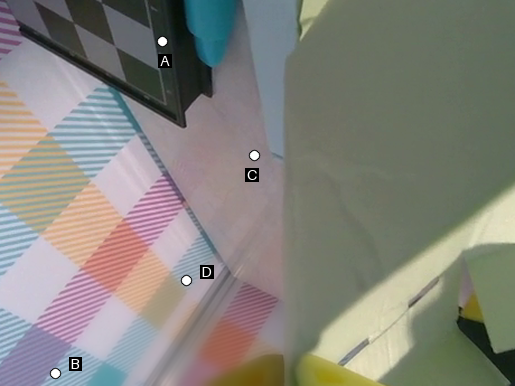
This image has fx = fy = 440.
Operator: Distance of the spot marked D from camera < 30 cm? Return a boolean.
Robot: false
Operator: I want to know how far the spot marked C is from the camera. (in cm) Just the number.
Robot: 44
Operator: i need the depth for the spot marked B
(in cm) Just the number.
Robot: 62
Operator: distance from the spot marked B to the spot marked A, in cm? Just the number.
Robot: 53
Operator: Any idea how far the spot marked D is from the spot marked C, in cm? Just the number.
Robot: 44
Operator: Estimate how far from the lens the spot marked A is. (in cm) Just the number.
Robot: 30
